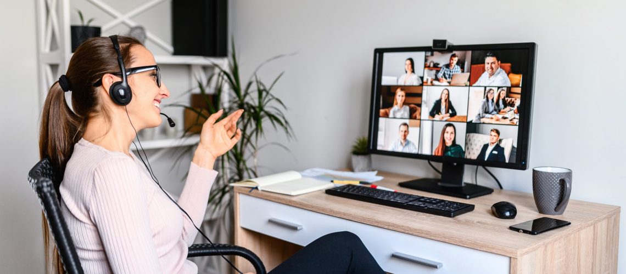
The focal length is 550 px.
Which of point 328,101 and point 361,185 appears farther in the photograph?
point 328,101

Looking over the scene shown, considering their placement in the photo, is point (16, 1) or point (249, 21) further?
point (249, 21)

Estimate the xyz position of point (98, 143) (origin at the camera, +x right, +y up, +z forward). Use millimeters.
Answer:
(-482, -15, 1241)

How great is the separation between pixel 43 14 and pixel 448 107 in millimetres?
1753

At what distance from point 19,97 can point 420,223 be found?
1.86 meters

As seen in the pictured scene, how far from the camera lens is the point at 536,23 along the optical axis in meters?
1.79

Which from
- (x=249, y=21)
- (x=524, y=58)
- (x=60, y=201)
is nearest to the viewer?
(x=60, y=201)

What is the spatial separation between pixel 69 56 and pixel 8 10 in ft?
1.16

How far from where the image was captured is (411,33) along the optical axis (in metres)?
2.12

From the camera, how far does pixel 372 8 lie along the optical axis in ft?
7.32

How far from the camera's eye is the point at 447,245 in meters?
1.33

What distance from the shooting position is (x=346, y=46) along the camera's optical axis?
92.3 inches

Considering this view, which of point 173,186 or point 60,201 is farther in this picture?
point 173,186

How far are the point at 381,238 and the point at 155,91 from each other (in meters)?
0.70

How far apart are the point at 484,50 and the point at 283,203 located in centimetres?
79

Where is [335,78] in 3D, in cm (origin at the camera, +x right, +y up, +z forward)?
(10, 26, 240)

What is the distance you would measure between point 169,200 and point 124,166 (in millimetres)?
227

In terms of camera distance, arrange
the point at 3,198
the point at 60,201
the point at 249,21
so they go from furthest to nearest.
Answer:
the point at 249,21 > the point at 3,198 > the point at 60,201

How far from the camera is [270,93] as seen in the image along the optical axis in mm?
2711

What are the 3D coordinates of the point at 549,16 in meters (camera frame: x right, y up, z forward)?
(0.76, 0.38, 1.76)

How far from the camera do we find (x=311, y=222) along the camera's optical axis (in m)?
1.67

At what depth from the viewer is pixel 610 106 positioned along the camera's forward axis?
166 cm

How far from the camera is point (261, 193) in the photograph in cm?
181
